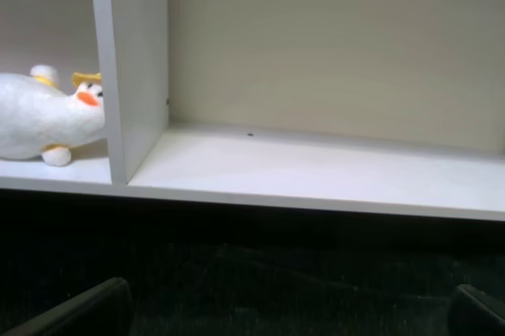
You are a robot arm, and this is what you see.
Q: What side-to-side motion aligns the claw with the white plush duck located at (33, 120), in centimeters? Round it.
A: Left 23 centimeters
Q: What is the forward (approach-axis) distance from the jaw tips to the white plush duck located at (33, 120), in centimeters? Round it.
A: 21 centimeters
